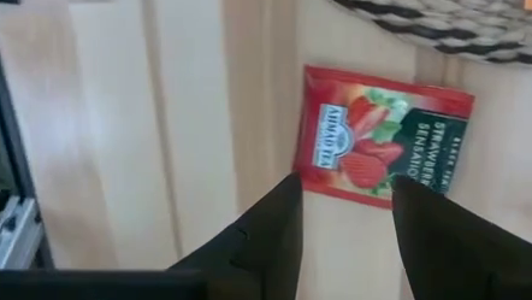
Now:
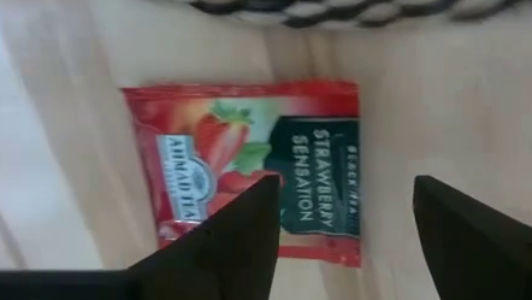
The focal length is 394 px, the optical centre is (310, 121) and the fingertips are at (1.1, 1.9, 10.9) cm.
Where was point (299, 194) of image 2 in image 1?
[410, 164]
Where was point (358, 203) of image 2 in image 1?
[450, 177]
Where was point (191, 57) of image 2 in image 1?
[362, 55]
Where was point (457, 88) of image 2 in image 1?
out of view
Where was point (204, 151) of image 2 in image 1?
[352, 120]
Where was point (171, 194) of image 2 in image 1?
[316, 146]
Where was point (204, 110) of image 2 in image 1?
[360, 92]
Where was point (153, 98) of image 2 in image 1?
[326, 77]
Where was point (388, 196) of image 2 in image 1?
[471, 177]
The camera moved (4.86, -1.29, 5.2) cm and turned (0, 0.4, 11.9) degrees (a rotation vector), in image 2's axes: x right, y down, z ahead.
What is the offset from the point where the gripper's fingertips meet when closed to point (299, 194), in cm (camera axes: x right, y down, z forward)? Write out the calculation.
Same point in image 1: (410, 164)
Lens distortion: small
Without the rotation = (410, 164) rotated by (0, -0.4, -11.9) degrees = (414, 143)
Shift in x = 414 − 299 = 115 px
Pixels from centre = 414 − 310 = 104 px
Depth = (focal length × move right − pixels from centre × move ahead) / shift = (394 × 4.86 − 104 × 5.2) / 115 = (1914.84 − 540.8) / 115 = 1374.04 / 115 = 11.9 cm
Right of the camera = (x − centre x) × depth / focal length = (299 − 310) × 11.9 / 394 = -0.3 cm
Down from the camera = (y − centre y) × depth / focal length = (194 − 121) × 11.9 / 394 = 2.2 cm
Offset = (right, down, depth) − fingertips = (-0.3, 2.2, 11.9) − (1.1, 1.9, 10.9) = (-1.4, 0.3, 1.0) cm
Between the fingers? maybe
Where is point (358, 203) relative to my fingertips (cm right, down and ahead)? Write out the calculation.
Same point in image 1: (450, 177)
Lens distortion: small
Without the rotation = (450, 177) rotated by (0, -0.4, -11.9) degrees = (455, 147)
Shift in x = 455 − 358 = 97 px
Pixels from centre = 455 − 310 = 145 px
Depth = (focal length × move right − pixels from centre × move ahead) / shift = (394 × 4.86 − 145 × 5.2) / 97 = (1914.84 − 754) / 97 = 1160.84 / 97 = 12.0 cm
Right of the camera = (x − centre x) × depth / focal length = (358 − 310) × 12.0 / 394 = 1.5 cm
Down from the camera = (y − centre y) × depth / focal length = (203 − 121) × 12.0 / 394 = 2.5 cm
Offset = (right, down, depth) − fingertips = (1.5, 2.5, 12.0) − (1.1, 1.9, 10.9) = (0.4, 0.6, 1.1) cm
Between the fingers? maybe
